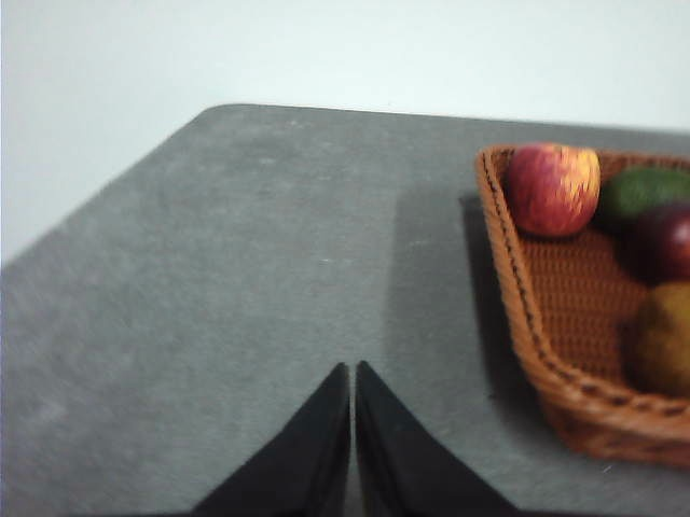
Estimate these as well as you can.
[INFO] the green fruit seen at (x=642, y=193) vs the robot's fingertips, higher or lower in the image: Higher
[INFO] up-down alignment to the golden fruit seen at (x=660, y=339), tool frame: Down by 0.053 m
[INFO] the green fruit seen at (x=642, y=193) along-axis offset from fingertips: 0.258 m
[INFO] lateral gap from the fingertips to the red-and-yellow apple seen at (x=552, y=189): Right by 0.145 m
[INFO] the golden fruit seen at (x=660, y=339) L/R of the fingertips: Right
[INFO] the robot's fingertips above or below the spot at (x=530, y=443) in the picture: Above
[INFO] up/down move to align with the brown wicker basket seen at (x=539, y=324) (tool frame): Down by 0.037 m
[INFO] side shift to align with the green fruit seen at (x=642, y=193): Right by 0.215 m
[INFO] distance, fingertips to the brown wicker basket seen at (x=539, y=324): 0.134 m
